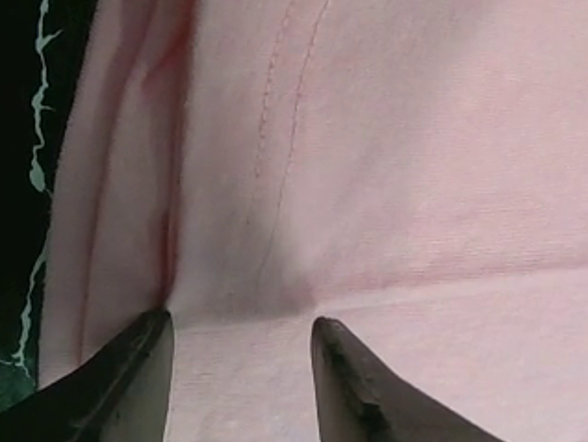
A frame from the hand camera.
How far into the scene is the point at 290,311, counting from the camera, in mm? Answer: around 159mm
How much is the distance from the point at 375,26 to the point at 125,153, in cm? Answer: around 5.1cm
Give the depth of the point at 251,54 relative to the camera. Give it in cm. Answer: around 12.6cm
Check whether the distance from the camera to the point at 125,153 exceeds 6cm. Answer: yes
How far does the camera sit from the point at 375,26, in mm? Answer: around 134mm
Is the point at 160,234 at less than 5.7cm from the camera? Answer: no
